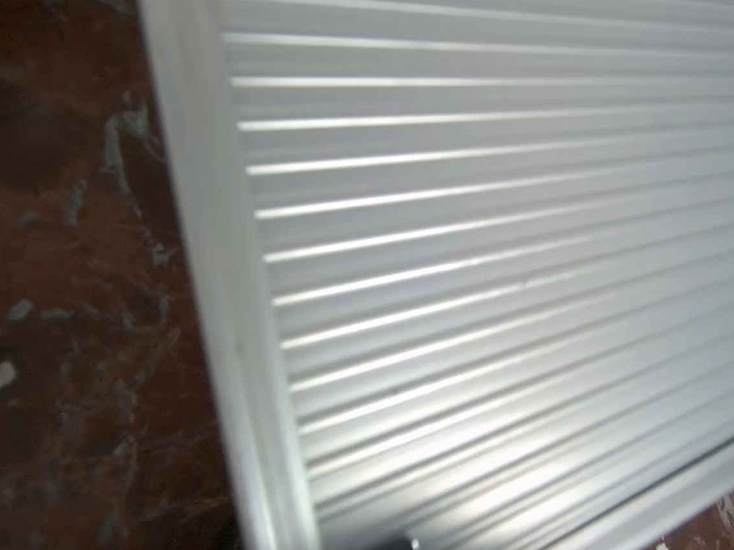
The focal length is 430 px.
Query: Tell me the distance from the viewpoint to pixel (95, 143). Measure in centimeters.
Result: 10.9 centimeters
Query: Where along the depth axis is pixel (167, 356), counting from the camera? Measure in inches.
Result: 4.3 inches
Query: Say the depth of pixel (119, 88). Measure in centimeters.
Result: 11.1 centimeters
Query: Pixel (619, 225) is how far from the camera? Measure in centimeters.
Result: 7.2 centimeters
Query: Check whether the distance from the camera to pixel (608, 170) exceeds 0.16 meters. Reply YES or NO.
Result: NO
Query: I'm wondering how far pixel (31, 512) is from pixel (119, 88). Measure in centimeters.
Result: 8.7 centimeters
